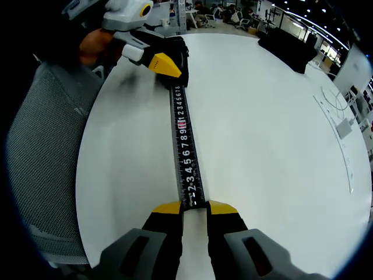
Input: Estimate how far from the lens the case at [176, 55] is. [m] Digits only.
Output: 0.16
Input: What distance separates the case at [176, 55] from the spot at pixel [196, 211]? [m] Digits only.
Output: 0.21
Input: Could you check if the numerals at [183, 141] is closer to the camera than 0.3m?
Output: Yep
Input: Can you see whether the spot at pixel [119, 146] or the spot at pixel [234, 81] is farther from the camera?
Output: spot at pixel [234, 81]
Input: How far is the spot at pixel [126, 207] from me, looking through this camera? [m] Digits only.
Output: 0.12
